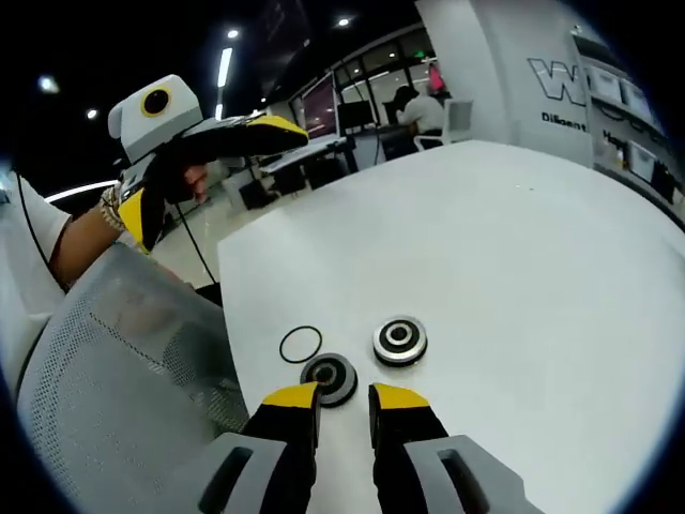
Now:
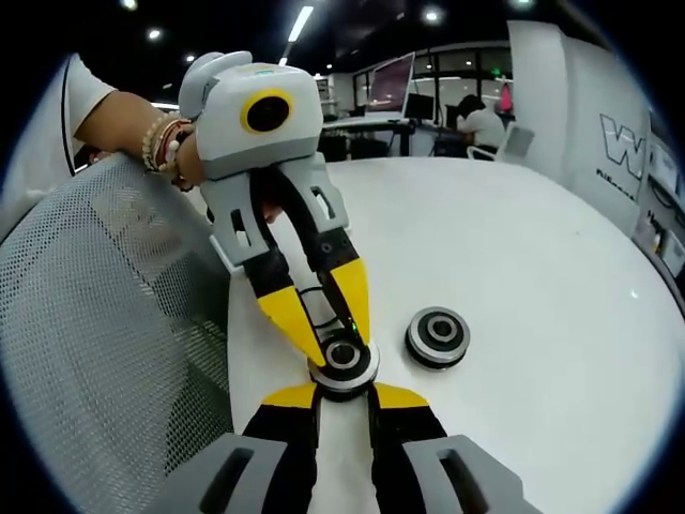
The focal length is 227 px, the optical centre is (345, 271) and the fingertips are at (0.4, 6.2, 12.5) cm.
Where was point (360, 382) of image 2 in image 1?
[345, 392]
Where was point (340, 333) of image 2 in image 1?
[320, 359]
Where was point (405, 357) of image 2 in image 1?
[377, 363]
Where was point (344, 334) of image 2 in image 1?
[323, 359]
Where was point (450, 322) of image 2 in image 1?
[404, 327]
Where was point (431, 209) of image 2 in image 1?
[381, 221]
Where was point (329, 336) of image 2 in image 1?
[312, 363]
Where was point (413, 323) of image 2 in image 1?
[375, 336]
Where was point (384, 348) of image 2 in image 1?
[359, 361]
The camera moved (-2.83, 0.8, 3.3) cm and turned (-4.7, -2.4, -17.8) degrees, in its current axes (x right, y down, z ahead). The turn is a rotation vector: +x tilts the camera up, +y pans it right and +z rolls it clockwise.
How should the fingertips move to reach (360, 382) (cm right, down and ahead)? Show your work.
Same point in image 1: (345, 392)
Lens distortion: too large to triangulate
Depth ≈ 11.1 cm
Right of the camera ≈ 0.8 cm
Down from the camera ≈ 5.9 cm
From the fingertips = (right, down, depth) - fingertips = (0.8, 5.9, 11.1) - (0.4, 6.2, 12.5) = (0.4, -0.3, -1.4) cm
Is that point where the fingertips would close? yes
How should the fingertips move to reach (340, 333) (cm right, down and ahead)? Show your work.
Same point in image 1: (320, 359)
Lens distortion: too large to triangulate
Depth ≈ 13.3 cm
Right of the camera = (x - centre x) · depth / focal length = (340 - 345) · 13.3 / 227 = -0.3 cm
Down from the camera = (y - centre y) · depth / focal length = (333 - 271) · 13.3 / 227 = 3.6 cm
From the fingertips = (right, down, depth) - fingertips = (-0.3, 3.6, 13.3) - (0.4, 6.2, 12.5) = (-0.7, -2.6, 0.8) cm
Is that point where the fingertips would close? no
